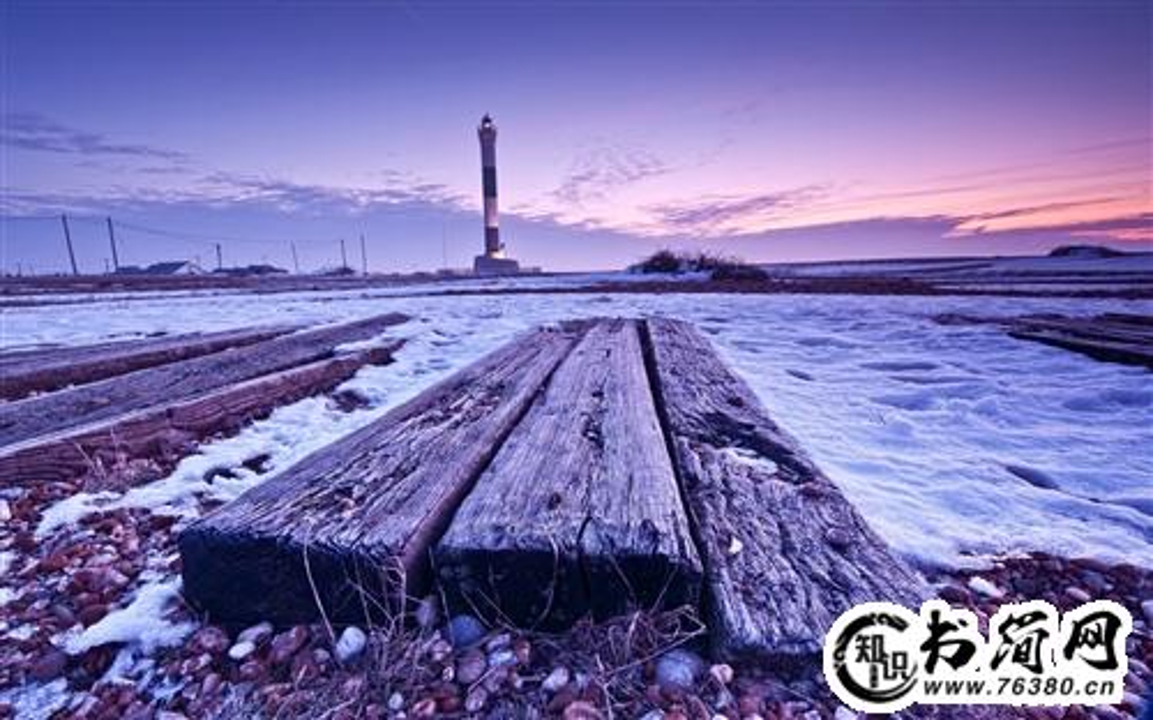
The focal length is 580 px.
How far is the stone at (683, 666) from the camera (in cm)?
100.3
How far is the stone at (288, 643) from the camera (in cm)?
110.6
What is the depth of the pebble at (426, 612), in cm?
111.8
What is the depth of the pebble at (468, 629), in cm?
111.5
